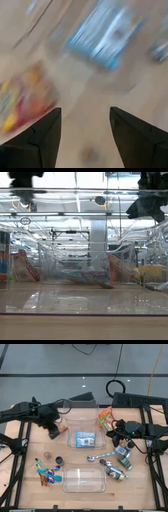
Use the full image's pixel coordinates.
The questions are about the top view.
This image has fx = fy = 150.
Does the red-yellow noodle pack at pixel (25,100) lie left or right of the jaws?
Measured against the claw, the red-yellow noodle pack at pixel (25,100) lies left.
